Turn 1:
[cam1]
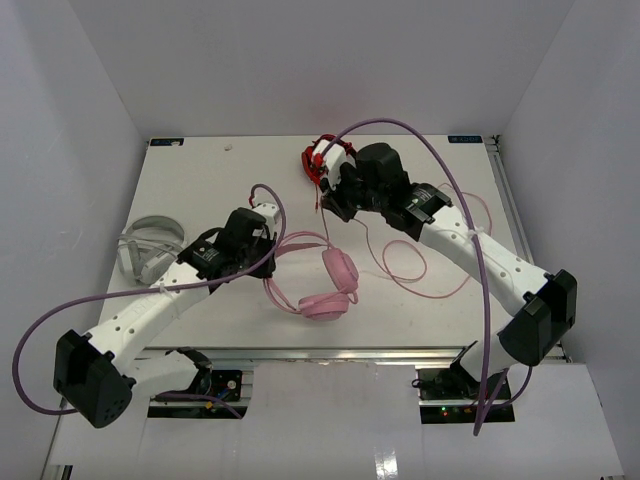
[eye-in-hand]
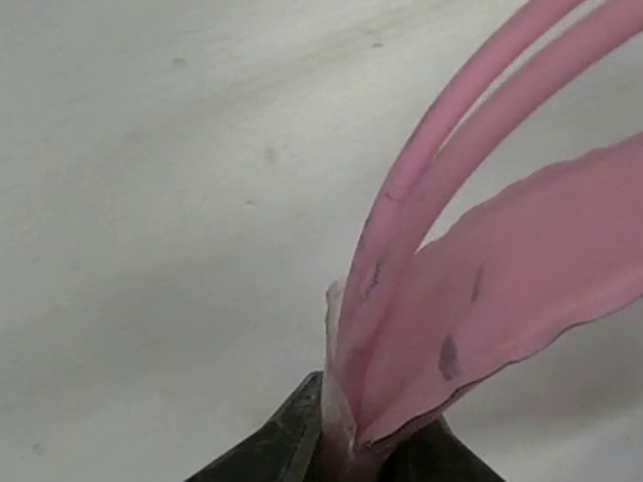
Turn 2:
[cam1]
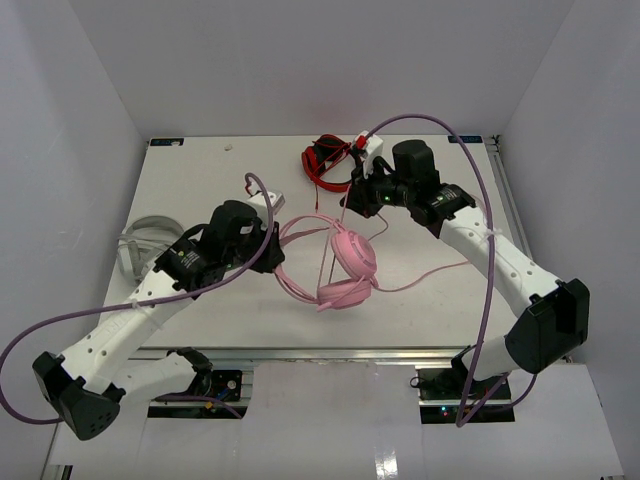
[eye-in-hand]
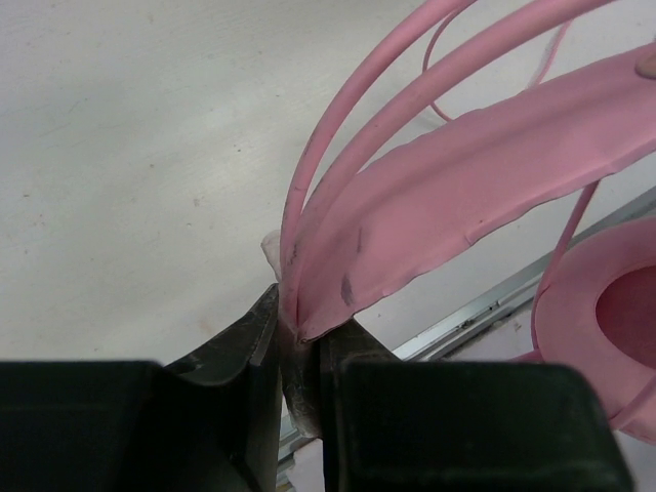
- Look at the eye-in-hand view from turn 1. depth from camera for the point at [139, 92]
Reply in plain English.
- Estimated at 265 millimeters.
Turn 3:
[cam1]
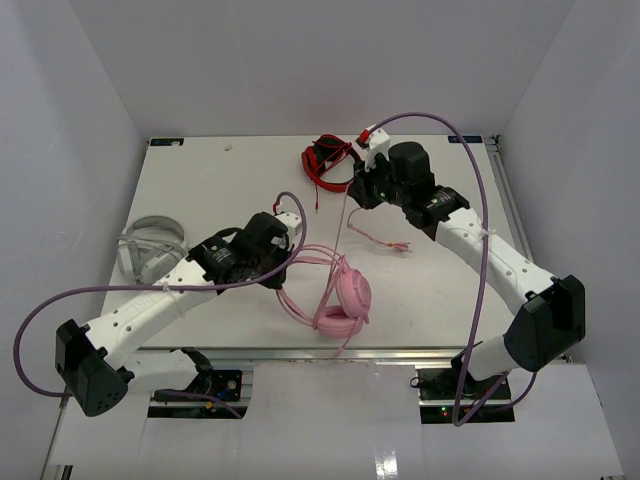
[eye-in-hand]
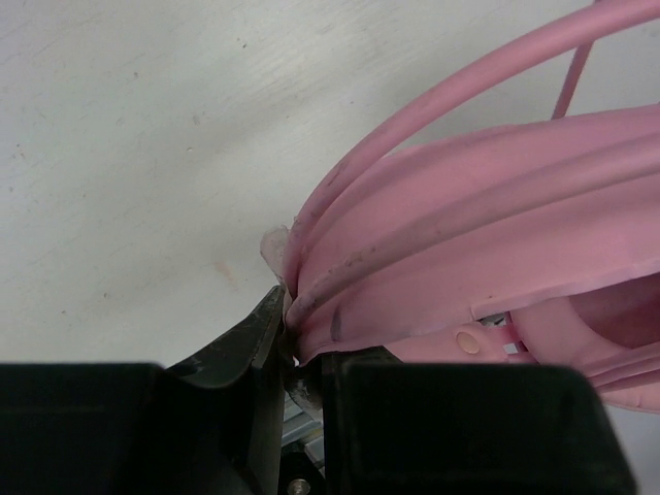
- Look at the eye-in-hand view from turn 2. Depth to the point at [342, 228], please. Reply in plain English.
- Roughly 104 millimeters.
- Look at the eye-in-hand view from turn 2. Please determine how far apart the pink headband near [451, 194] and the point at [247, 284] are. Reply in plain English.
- I get 278 millimeters.
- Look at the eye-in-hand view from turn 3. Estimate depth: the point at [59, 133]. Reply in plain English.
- It's 261 millimeters away.
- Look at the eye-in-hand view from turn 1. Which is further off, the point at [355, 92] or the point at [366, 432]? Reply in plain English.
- The point at [355, 92] is deeper.
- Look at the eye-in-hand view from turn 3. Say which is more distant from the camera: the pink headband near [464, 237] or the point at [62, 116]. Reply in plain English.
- That's the point at [62, 116].
